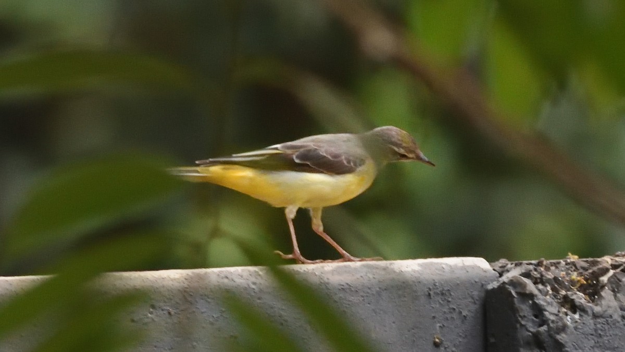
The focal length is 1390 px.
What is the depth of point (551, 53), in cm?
38.1
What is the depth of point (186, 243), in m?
0.393
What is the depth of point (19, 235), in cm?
37.4
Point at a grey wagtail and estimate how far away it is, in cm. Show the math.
Pixel: (310, 174)
Edge pixels: (173, 173), (426, 158)
Size in the image = √((426 − 173)² + (173 − 158)²) = 253 px
True size ≈ 14.0 cm
Distance from the camera = focal length × true size / size in the image = 1390 × 14.0 / 253 = 76.9 cm
